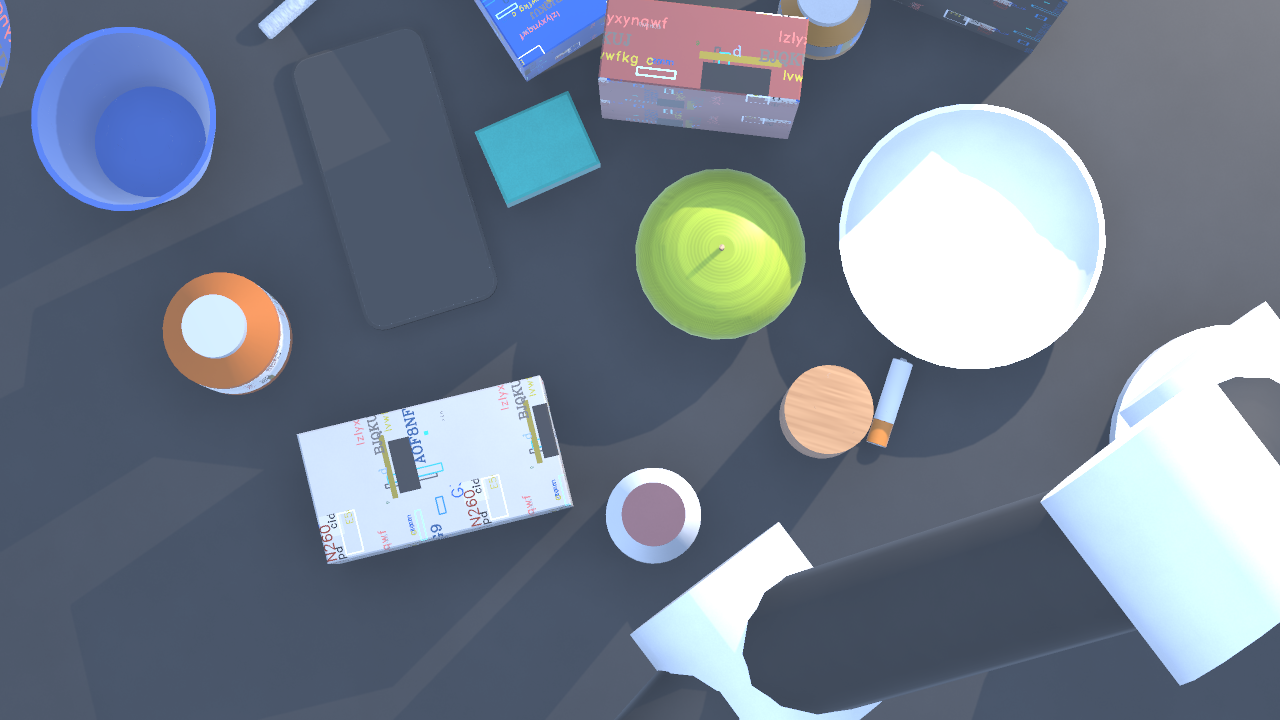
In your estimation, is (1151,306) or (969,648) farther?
(1151,306)

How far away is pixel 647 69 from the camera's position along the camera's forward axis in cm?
200.4

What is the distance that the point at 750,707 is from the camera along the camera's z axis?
2006 mm

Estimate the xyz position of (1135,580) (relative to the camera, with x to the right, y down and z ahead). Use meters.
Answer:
(0.203, 0.090, 1.768)

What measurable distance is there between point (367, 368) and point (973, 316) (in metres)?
0.30

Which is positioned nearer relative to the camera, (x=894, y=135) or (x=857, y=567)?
(x=857, y=567)

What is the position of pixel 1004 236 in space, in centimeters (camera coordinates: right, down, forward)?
(18.3, -6.2, 217.1)

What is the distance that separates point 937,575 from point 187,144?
1.647 ft

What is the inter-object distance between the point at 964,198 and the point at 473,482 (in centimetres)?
29.1

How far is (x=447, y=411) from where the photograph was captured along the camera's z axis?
2.10 meters

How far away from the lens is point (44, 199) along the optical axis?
7.141ft

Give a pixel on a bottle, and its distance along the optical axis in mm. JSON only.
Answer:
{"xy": [653, 515], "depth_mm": 2025}

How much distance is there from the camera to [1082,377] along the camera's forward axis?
2171mm

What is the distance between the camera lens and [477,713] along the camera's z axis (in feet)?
7.10

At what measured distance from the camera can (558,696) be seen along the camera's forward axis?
85.19 inches

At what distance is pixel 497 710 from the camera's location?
85.18 inches

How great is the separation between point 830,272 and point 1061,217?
119 mm

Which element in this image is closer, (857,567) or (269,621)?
(857,567)
